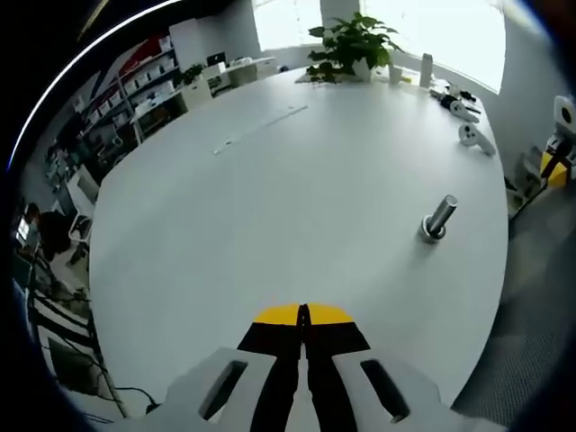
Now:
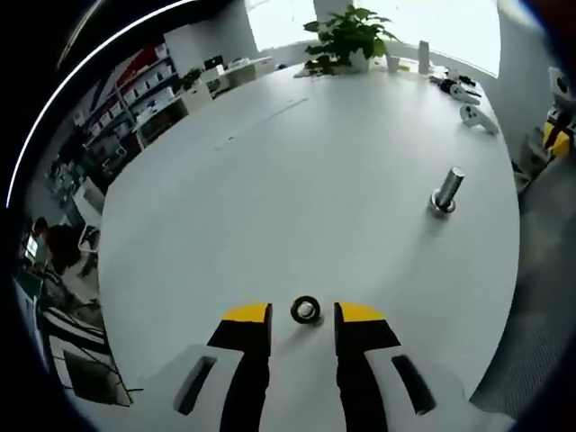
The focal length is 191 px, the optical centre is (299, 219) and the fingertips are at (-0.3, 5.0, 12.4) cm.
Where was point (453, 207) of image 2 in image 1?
[443, 233]
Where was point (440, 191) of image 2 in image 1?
[432, 217]
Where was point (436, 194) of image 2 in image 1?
[428, 220]
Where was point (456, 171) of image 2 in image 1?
[450, 201]
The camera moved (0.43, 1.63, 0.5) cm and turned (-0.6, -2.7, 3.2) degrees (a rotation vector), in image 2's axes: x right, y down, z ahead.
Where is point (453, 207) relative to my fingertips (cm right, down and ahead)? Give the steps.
In image 1: (443, 233)
Lens distortion: too large to triangulate
Depth ≈ 17.7 cm
Right of the camera ≈ 18.8 cm
Down from the camera ≈ -1.4 cm
Offset = (right, down, depth) - fingertips = (18.8, -1.4, 17.7) - (-0.3, 5.0, 12.4) = (19.1, -6.4, 5.3) cm
If I closed now, would that point be between the fingertips? no
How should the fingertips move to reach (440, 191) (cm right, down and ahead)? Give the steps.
In image 1: (432, 217)
Lens distortion: too large to triangulate
Depth ≈ 17.5 cm
Right of the camera ≈ 16.3 cm
Down from the camera ≈ -3.2 cm
Offset = (right, down, depth) - fingertips = (16.3, -3.2, 17.5) - (-0.3, 5.0, 12.4) = (16.6, -8.2, 5.1) cm
If I closed now, would that point be between the fingertips? no
